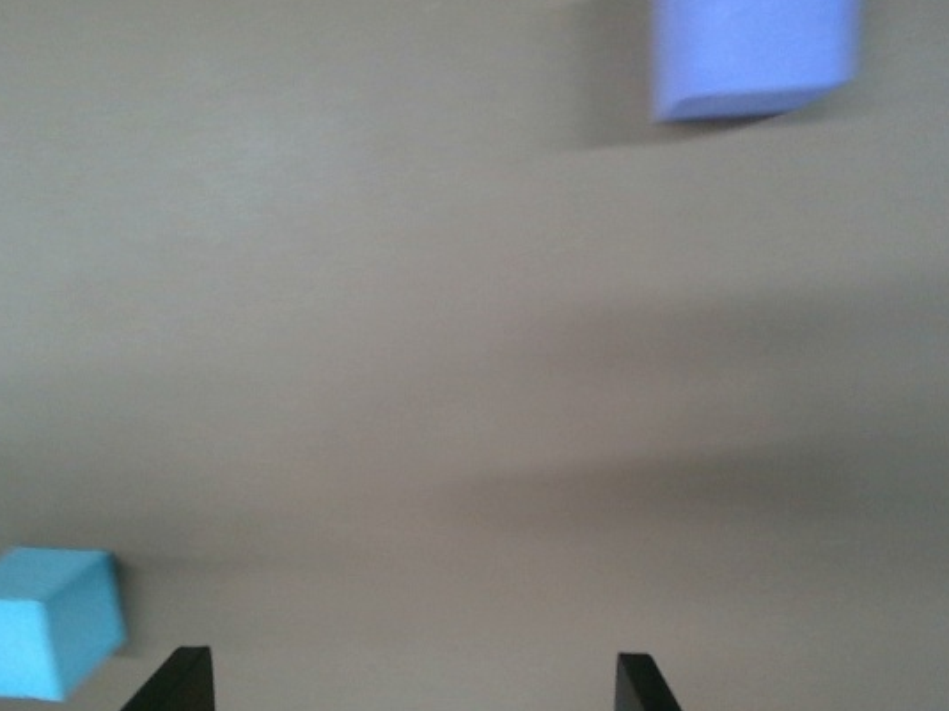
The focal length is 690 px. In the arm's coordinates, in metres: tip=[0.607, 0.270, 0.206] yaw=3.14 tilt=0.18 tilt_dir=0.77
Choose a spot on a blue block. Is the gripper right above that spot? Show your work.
Blue block: at (29, 625)
Where the gripper would land: (490, 434)
Gap right in the image: about -0.242 m
Gap up in the image: about -0.094 m
Image right, in the arm's axes = (cos(yaw), sin(yaw)) = (cos(3.14), sin(3.14)) = (-1.000, 0.002)
Image up, in the arm's axes = (-sin(yaw), cos(yaw)) = (-0.002, -1.000)
Move = gap right * image right + gap up * image up = -0.242 * (-1.000, 0.002) + (-0.094) * (-0.002, -1.000) = (0.242, 0.094) m
Target = tip + move = (0.607, 0.270) + (0.242, 0.094) = (0.849, 0.364) m
Length of the move = sqrt(0.242^2 + 0.094^2) = 0.260 m
Lined up (within 0.02 m)? 0.260 >= 0.02, so no
